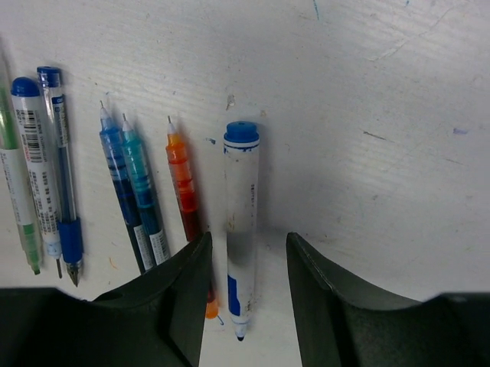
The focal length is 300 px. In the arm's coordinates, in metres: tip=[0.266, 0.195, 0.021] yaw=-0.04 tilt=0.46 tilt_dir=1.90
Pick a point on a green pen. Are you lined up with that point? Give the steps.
Green pen: pixel (11, 153)
Spot straight below the gripper: (248, 224)
Error right in the picture ≈ -0.124 m
Error up in the picture ≈ 0.030 m
Picture right, in the arm's axes = (cos(yaw), sin(yaw)) = (cos(-0.04), sin(-0.04)) = (0.999, -0.040)
Picture up, in the arm's axes = (-sin(yaw), cos(yaw)) = (0.040, 0.999)
Move = error right * picture right + error up * picture up = -0.124 * (0.999, -0.040) + 0.030 * (0.040, 0.999) = (-0.123, 0.035) m
Goal = tip + move = (0.266, 0.195) + (-0.123, 0.035) = (0.143, 0.230) m
Length of the move = sqrt((-0.123)^2 + 0.035^2) = 0.128 m
Lined up (within 0.02 m)? 0.128 >= 0.02, so no
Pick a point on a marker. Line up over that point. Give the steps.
Marker: pixel (240, 149)
Spot straight below the gripper: (248, 224)
Error right in the picture ≈ -0.001 m
Error up in the picture ≈ 0.042 m
Picture right, in the arm's axes = (cos(yaw), sin(yaw)) = (cos(-0.04), sin(-0.04)) = (0.999, -0.040)
Picture up, in the arm's axes = (-sin(yaw), cos(yaw)) = (0.040, 0.999)
Move = error right * picture right + error up * picture up = -0.001 * (0.999, -0.040) + 0.042 * (0.040, 0.999) = (0.001, 0.042) m
Goal = tip + move = (0.266, 0.195) + (0.001, 0.042) = (0.267, 0.237) m
Length of the move = sqrt(0.001^2 + 0.042^2) = 0.042 m
Already lined up (within 0.02 m)? 0.042 >= 0.02, so no
